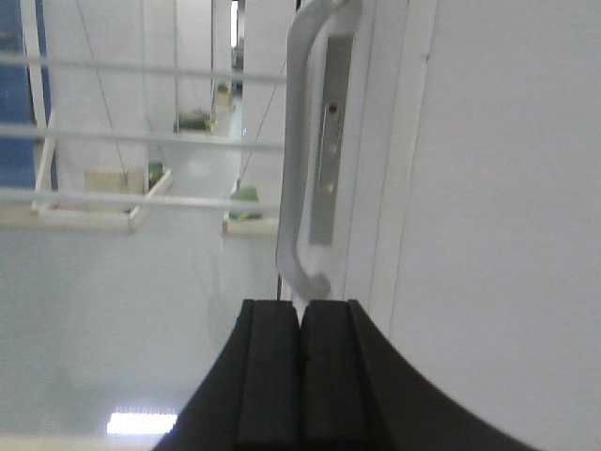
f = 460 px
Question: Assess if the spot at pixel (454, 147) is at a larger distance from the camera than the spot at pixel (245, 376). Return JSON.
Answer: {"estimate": true}

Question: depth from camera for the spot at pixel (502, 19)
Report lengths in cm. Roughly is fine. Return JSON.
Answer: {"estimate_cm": 47}

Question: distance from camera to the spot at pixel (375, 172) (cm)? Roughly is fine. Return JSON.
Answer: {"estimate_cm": 51}

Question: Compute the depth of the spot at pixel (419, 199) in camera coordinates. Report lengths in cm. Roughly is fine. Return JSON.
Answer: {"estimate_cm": 52}

